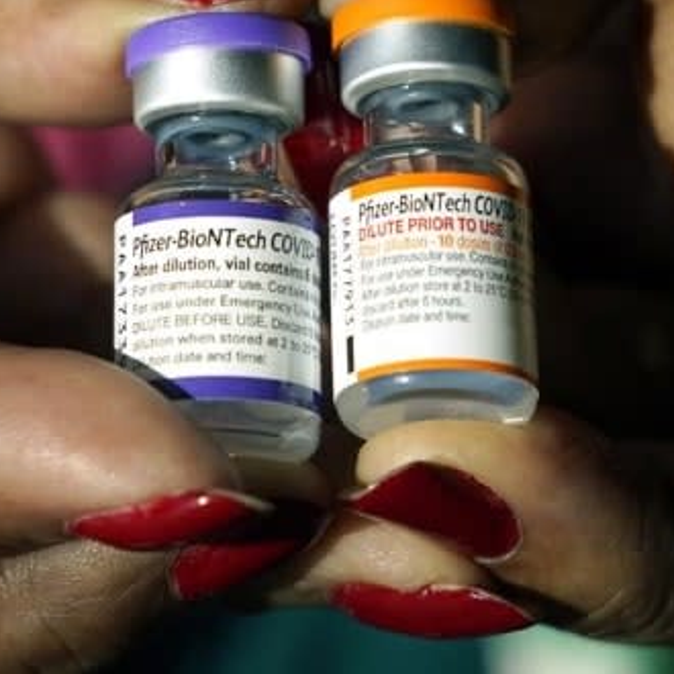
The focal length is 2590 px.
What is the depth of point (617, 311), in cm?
27.5
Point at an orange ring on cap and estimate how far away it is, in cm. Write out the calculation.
Position in the image: (417, 11)
Edge pixels: (333, 15), (499, 7)
Span in the image = sqrt((499 - 333)^2 + (15 - 7)^2) = 166 px
Actual span ≈ 1.4 cm
Distance from the camera = focal length * actual span / span in the image = 2590 * 1.4 / 166 = 21.8 cm
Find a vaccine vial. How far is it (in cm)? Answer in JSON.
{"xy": [429, 219], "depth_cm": 21.0}
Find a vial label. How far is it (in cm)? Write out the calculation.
Position in the image: (429, 276)
Edge pixels: (331, 329), (530, 227)
Span in the image = sqrt((530 - 331)^2 + (329 - 227)^2) = 224 px
Actual span ≈ 1.8 cm
Distance from the camera = focal length * actual span / span in the image = 2590 * 1.8 / 224 = 20.8 cm
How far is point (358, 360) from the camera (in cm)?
21.1
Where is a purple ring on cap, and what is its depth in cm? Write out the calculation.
Position in the image: (219, 37)
Edge pixels: (127, 39), (307, 35)
Span in the image = sqrt((307 - 127)^2 + (39 - 35)^2) = 180 px
Actual span ≈ 1.5 cm
Distance from the camera = focal length * actual span / span in the image = 2590 * 1.5 / 180 = 21.6 cm
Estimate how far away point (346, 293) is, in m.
0.21
